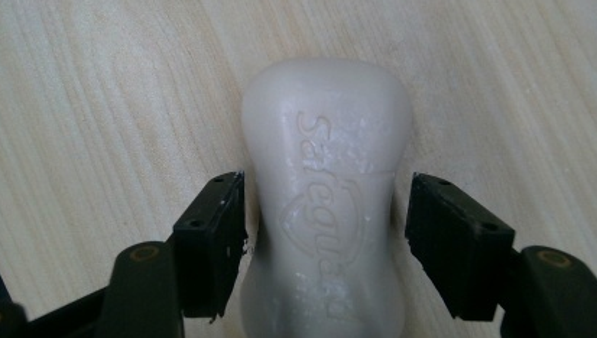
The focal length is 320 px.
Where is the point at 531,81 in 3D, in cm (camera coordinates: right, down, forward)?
(8.7, -3.3, 11.7)

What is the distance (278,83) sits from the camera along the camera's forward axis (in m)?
0.076

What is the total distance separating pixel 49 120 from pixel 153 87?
0.130 ft

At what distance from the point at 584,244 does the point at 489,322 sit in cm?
5.4

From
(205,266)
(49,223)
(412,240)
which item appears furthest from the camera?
(49,223)

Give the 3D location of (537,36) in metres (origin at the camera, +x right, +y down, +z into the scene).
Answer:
(0.088, -0.049, 0.116)

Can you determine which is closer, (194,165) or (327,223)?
(327,223)

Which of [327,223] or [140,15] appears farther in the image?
[140,15]

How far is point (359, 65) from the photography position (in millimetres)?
80

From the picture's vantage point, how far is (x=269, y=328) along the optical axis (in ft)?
0.251

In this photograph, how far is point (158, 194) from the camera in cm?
11.4

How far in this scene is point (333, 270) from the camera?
2.88 inches

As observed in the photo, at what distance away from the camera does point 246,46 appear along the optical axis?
0.112 m

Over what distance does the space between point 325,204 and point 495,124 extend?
8.4 centimetres

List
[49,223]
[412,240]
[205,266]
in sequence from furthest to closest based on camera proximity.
[49,223], [412,240], [205,266]

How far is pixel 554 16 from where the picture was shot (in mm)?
116

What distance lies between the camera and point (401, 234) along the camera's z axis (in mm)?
103

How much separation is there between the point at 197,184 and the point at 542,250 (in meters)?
0.100

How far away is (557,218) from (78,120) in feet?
0.598

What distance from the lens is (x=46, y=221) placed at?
113 millimetres

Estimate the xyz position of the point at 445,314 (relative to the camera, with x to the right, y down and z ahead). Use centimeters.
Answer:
(5.7, 5.6, 12.0)

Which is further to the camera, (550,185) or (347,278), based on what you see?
(550,185)

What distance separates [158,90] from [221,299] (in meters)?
0.078
